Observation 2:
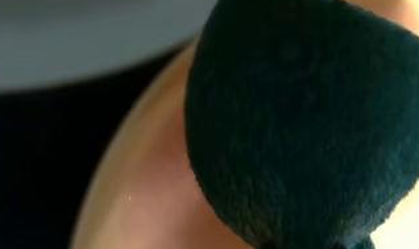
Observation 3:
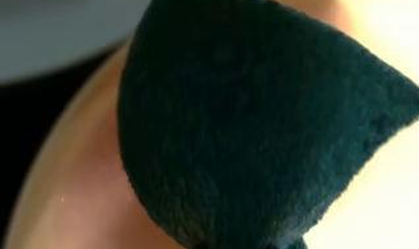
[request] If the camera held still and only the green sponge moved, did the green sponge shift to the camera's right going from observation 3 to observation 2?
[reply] yes
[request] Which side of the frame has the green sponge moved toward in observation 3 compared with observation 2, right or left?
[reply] left
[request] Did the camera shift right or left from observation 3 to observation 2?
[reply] left
